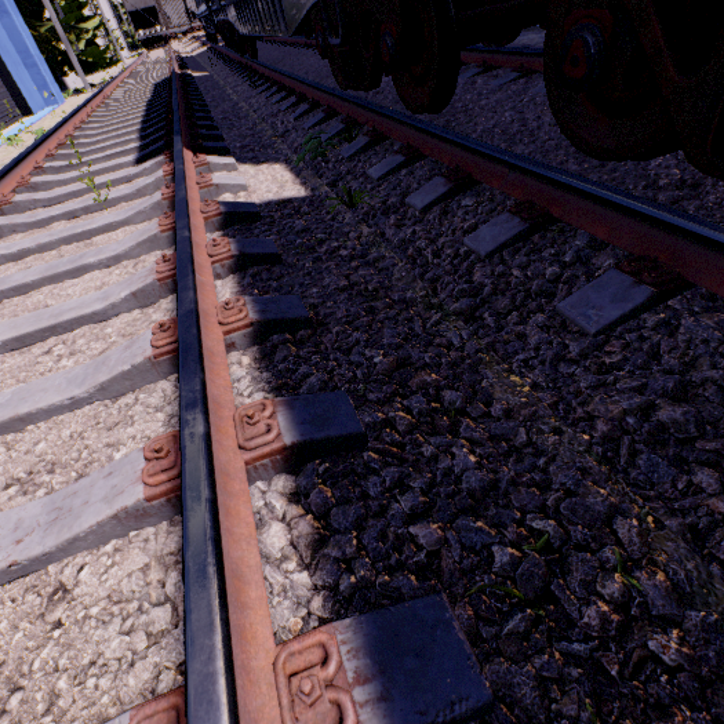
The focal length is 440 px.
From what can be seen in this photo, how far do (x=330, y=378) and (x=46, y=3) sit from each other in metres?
22.7

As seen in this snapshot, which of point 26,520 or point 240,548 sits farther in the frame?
point 26,520

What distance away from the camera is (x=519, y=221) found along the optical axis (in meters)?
2.34

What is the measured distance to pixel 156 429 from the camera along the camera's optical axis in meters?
1.71

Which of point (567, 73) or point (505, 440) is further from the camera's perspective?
point (567, 73)

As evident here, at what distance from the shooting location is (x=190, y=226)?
2728 millimetres

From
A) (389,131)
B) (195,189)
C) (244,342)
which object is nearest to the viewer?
(244,342)

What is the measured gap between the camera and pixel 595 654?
1.03 meters

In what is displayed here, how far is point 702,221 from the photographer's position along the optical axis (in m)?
1.71

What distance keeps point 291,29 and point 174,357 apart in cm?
569

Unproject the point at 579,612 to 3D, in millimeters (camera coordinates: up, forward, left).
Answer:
(-598, 1092, -517)

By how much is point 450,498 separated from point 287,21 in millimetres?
6646

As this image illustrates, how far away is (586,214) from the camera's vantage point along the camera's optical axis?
217 centimetres

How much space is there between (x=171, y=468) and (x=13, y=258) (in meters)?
3.32

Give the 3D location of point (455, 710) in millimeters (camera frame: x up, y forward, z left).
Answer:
(-674, 877, -179)

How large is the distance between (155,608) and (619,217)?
232 cm

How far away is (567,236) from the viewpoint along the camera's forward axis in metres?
2.25

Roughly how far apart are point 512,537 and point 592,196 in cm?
167

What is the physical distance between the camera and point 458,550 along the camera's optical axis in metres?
1.20

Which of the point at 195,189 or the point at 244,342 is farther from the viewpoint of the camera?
the point at 195,189

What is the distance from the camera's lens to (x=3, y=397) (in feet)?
6.28

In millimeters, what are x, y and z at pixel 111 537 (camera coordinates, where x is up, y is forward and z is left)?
(-546, 1353, 785)

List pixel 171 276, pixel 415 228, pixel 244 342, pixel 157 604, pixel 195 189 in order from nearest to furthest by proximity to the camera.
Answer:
pixel 157 604
pixel 244 342
pixel 171 276
pixel 415 228
pixel 195 189
